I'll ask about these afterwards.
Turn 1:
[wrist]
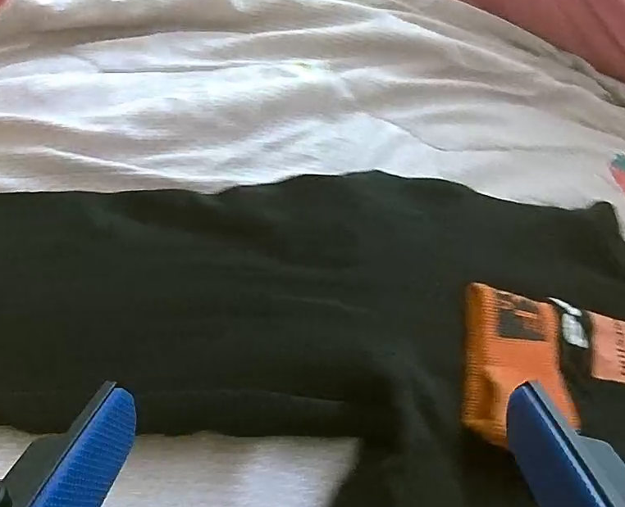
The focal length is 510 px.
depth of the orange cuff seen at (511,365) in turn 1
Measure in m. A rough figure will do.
0.23
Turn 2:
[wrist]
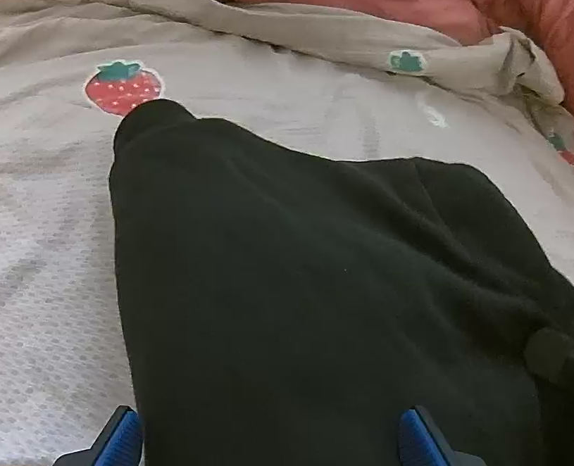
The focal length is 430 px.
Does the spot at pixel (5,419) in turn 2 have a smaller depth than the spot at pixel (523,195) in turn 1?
yes
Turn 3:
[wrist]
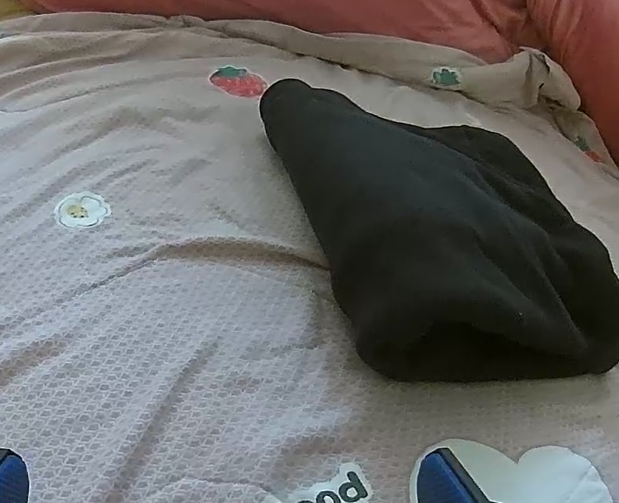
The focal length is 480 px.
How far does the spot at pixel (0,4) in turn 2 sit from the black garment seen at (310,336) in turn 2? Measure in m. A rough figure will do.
0.45
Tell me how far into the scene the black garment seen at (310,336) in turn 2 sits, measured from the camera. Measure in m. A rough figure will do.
0.13
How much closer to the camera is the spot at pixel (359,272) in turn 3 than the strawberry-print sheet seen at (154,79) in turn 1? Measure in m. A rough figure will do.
0.10
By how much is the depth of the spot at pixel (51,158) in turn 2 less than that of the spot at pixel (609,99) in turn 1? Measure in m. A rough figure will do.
0.24
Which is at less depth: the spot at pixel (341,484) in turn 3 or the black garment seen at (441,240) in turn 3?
spot at pixel (341,484) in turn 3
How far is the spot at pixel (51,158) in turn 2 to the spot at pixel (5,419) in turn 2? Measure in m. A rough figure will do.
0.16
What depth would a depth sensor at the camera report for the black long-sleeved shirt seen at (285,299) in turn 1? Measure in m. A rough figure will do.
0.22
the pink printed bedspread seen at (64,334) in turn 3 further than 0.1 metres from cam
yes
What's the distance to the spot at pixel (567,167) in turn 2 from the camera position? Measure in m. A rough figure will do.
0.44
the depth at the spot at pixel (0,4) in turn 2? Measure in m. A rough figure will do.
0.33
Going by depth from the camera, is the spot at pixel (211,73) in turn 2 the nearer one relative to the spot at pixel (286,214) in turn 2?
no
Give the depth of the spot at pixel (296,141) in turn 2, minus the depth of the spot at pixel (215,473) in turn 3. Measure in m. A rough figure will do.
0.14
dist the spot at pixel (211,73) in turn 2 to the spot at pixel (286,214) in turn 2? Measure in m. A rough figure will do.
0.21
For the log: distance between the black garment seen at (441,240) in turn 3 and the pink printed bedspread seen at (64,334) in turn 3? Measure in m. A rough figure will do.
0.17
